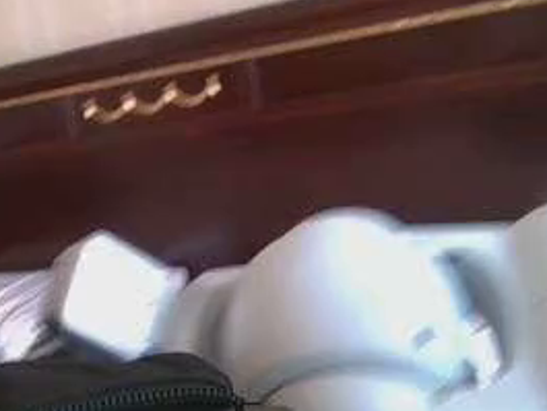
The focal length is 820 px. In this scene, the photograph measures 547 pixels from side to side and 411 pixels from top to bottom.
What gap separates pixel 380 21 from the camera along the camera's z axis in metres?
1.594

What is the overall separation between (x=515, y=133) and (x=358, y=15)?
0.369 m

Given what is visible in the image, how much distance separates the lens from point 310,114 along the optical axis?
170.3cm

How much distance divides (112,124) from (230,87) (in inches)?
12.51

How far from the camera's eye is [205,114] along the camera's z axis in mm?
1791

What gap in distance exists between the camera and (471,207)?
162.7 cm

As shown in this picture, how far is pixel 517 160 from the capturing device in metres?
1.570

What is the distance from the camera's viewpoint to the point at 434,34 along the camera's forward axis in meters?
1.566

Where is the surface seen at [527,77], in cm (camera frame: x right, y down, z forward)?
(45.2, -22.9, 152.2)

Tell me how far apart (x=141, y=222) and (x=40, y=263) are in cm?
34.5

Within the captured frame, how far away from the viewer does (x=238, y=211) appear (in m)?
1.821

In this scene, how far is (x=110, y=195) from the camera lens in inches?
76.25

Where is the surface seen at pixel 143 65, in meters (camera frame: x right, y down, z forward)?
(-0.293, -0.314, 1.811)

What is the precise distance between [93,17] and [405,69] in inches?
29.71

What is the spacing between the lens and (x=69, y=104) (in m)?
1.912

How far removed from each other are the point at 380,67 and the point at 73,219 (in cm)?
85.5

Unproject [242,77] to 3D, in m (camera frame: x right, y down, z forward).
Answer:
(-0.069, -0.271, 1.737)

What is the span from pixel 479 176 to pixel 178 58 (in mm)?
678
